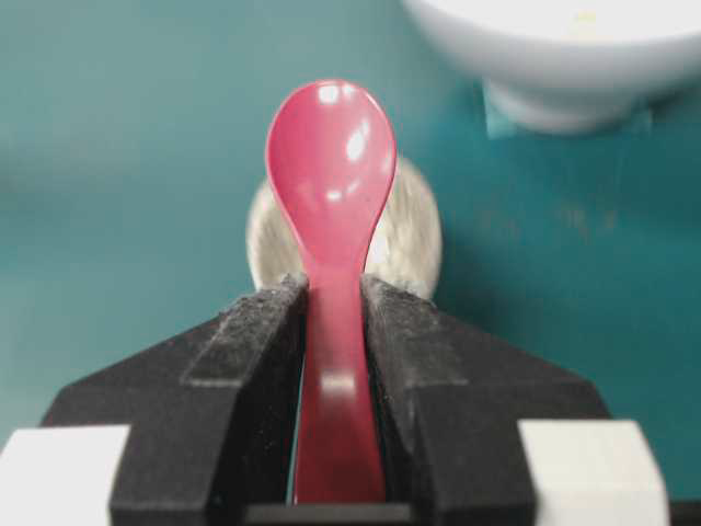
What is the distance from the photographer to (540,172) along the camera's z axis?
276mm

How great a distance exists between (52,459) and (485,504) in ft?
0.146

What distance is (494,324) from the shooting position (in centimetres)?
23.1

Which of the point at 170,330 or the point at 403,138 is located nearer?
the point at 170,330

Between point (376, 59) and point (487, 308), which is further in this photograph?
point (376, 59)

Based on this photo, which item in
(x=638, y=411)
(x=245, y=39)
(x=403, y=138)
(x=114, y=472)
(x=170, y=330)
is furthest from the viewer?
(x=245, y=39)

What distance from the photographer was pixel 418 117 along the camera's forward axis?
0.307m

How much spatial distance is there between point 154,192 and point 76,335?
0.243 ft

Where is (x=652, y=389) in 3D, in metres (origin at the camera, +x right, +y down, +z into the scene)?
(0.090, 0.034, 0.209)

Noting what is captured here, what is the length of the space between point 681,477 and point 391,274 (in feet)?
0.342

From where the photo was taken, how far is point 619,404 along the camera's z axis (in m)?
0.208

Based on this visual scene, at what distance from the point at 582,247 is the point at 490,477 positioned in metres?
0.191

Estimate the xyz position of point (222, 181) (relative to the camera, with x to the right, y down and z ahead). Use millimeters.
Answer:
(-51, -38, 294)

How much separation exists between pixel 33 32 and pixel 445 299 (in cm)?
29.8

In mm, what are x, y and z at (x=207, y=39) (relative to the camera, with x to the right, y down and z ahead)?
(-72, -122, 372)

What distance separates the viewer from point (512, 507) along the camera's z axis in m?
0.069

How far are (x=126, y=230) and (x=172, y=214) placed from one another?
0.019 meters

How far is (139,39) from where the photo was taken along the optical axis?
380 mm

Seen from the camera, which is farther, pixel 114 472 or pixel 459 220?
pixel 459 220

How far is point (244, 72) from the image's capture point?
0.347 metres

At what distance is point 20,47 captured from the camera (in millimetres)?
388

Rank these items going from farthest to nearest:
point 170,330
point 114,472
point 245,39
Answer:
point 245,39, point 170,330, point 114,472

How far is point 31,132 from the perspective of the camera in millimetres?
334
